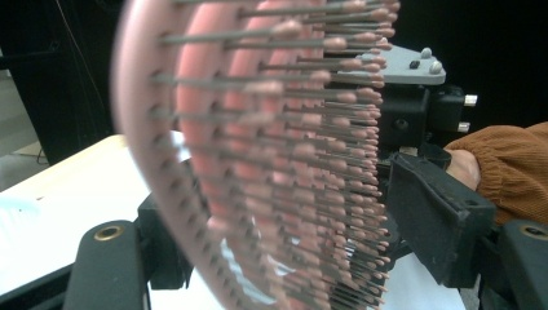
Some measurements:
Prompt: Is distance camera to the spot at pixel 66,51 smaller than 0.65 m? Write 1 for yes and 0 for no.
Response: 0

Prompt: I want to know how far the spot at pixel 179,69 is from the spot at pixel 251,190.
Response: The segment joining the spot at pixel 179,69 and the spot at pixel 251,190 has a length of 0.029 m.

Prompt: Is the spot at pixel 384,98 further away from the camera than the spot at pixel 251,190? Write 1 for yes and 0 for no.
Response: 1

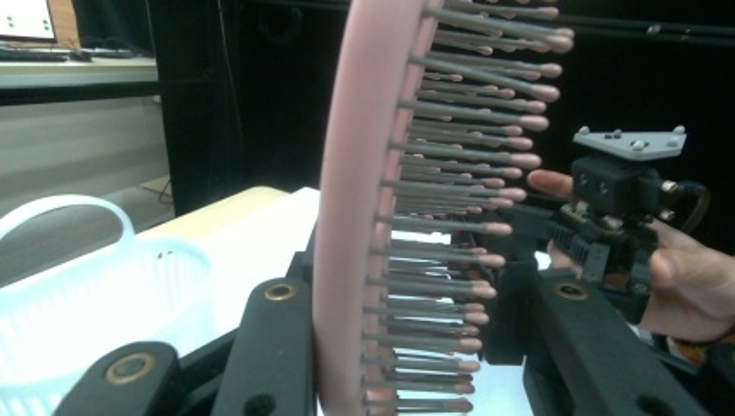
Prompt: Is distance camera to the spot at pixel 35,255 smaller than 2 m? Write 1 for yes and 0 for no.
Response: 1

Prompt: I want to know how far the spot at pixel 229,44 is from the spot at pixel 35,255.
Response: The segment joining the spot at pixel 229,44 and the spot at pixel 35,255 has a length of 1.109 m.

Prompt: Is the spot at pixel 434,338 further away from the camera than the spot at pixel 238,77? Write 1 for yes and 0 for no.
Response: 0

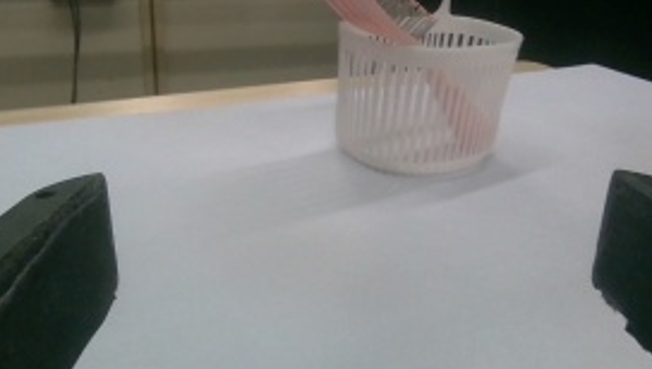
Prompt: Is distance camera to the spot at pixel 490,109 smaller than 0.2 m? Write 1 for yes and 0 for no.
Response: 0

Prompt: I want to know how far the spot at pixel 228,142 is from the spot at pixel 212,336.
Response: The segment joining the spot at pixel 228,142 and the spot at pixel 212,336 has a length of 0.199 m.

Prompt: Is the spot at pixel 212,336 further away from the camera than the spot at pixel 32,58? Write 1 for yes and 0 for no.
Response: 0

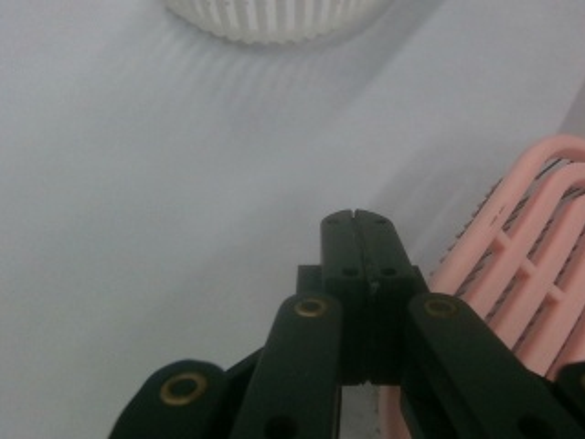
Prompt: Is distance camera to the spot at pixel 571,352 smaller than 0.14 m? Write 1 for yes and 0 for no.
Response: 1

Prompt: I want to know how far the spot at pixel 554,48 is from the spot at pixel 518,251.
Response: The segment joining the spot at pixel 554,48 and the spot at pixel 518,251 has a length of 0.137 m.

Prompt: Is the spot at pixel 331,251 further away from the camera than the spot at pixel 554,48? Write 1 for yes and 0 for no.
Response: 0

